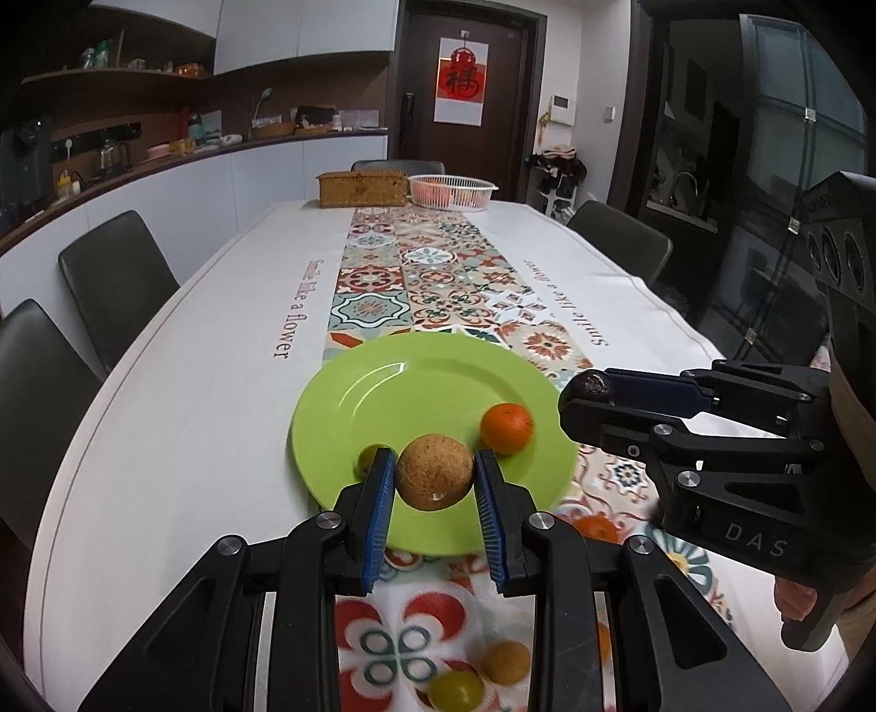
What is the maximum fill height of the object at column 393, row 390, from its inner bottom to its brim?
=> 1.6 cm
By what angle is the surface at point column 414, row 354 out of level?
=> 19°
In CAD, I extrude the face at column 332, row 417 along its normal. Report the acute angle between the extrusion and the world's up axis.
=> 23°
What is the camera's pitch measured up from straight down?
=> 53°
